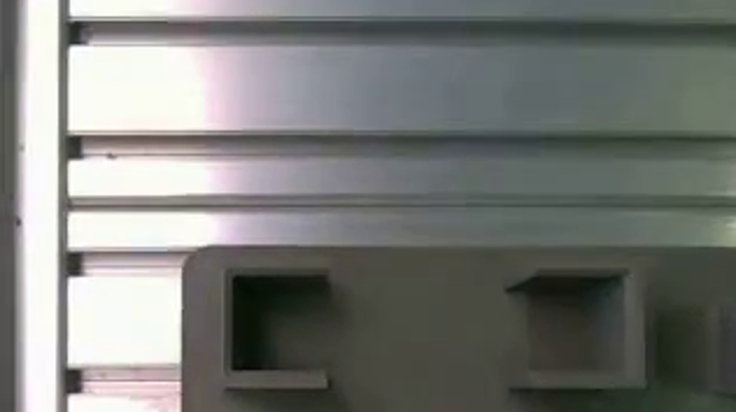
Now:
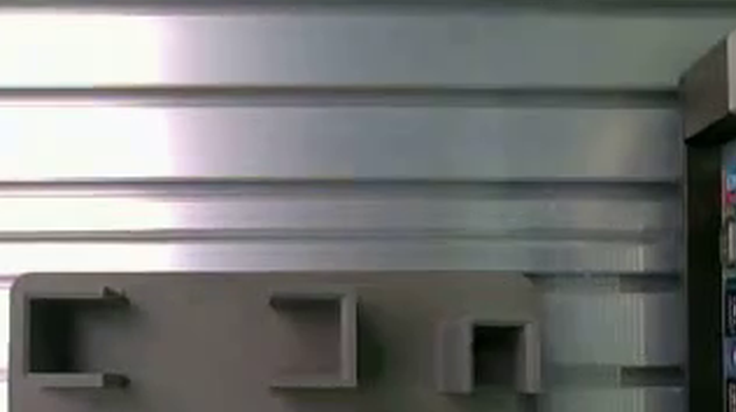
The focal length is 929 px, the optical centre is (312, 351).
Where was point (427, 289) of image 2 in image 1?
[691, 269]
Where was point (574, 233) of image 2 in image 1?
out of view
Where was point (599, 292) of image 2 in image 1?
out of view
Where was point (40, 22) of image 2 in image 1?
out of view
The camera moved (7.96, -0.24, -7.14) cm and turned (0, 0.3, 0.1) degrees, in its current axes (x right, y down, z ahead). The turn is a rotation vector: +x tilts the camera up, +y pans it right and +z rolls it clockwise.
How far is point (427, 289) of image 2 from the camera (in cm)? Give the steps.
Same point in image 1: (691, 269)
Lens distortion: small
Without the rotation = (691, 269) rotated by (0, -0.3, -0.1) degrees = (685, 269)
Disparity in x = 685 - 427 = 258 px
Pixels from centre = 685 - 312 = 373 px
Depth = (focal length · move right - pixels from centre · move ahead) / disparity = (929 · 7.96 - 373 · (-7.14)) / 258 = (7394.84 - (-2663.22)) / 258 = 10058.06 / 258 = 39.0 cm
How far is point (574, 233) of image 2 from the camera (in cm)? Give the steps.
Same point in image 1: out of view, so can't triangulate
Depth ≈ 39.4 cm
